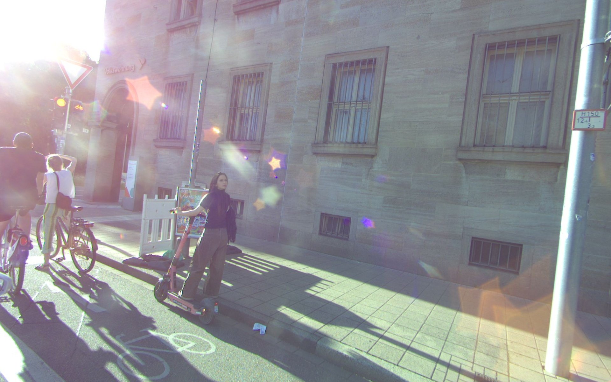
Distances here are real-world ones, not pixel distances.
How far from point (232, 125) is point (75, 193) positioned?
17.0 feet

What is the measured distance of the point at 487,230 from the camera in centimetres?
593

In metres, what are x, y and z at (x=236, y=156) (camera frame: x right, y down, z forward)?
(-2.10, -1.24, 9.36)

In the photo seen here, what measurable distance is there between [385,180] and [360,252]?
167cm

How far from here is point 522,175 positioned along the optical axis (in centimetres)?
570

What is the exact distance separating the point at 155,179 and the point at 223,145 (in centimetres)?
357

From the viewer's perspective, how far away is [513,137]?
19.8ft

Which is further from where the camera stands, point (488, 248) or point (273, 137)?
point (273, 137)

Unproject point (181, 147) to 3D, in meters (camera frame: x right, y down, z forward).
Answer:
(-4.22, -1.68, 10.58)

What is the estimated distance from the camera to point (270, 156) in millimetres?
8672

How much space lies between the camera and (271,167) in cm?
865

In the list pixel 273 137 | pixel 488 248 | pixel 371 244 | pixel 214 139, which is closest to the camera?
pixel 488 248

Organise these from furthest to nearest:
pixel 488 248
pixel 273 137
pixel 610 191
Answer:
pixel 273 137 > pixel 488 248 > pixel 610 191

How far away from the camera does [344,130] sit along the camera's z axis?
790 cm

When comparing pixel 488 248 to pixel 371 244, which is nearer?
pixel 488 248

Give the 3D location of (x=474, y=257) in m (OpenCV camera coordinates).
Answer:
(3.25, 1.09, 6.11)

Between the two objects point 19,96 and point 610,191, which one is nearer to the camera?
point 610,191

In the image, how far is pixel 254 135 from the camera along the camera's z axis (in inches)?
352

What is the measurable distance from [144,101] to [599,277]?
1376 centimetres

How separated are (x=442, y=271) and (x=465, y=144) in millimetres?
2450

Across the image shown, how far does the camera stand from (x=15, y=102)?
32.5m

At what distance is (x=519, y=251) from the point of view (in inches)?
227

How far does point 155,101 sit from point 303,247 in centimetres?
810
